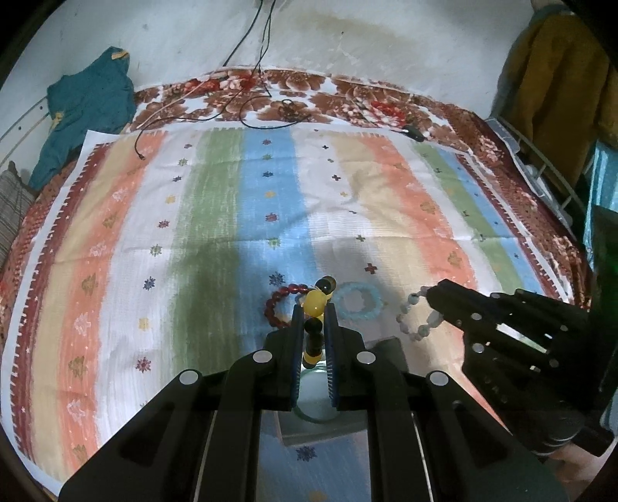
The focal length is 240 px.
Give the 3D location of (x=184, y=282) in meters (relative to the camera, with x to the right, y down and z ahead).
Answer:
(-0.179, 0.038, 0.293)

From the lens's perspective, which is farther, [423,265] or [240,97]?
[240,97]

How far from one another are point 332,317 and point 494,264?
1.672 ft

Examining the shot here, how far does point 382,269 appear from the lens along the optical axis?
362mm

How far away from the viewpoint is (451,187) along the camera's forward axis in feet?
1.845

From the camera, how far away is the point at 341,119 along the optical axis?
25.84 inches

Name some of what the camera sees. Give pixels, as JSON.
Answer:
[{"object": "light blue bracelet", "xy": [359, 305]}]

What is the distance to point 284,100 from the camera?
2.157 feet

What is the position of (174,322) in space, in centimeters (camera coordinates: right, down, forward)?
(-17.8, 8.7, 25.9)

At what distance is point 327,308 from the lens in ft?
0.380

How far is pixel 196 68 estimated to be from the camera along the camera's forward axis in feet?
1.990

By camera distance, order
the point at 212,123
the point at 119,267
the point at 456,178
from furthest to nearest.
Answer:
the point at 456,178
the point at 212,123
the point at 119,267

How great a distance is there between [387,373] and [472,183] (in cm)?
79.1

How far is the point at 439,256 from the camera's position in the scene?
402 mm

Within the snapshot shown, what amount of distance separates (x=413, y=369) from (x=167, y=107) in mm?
928

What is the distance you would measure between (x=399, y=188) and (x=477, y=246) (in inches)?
8.84

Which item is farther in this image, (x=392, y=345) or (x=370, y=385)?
(x=392, y=345)

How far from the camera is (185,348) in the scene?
0.797 ft
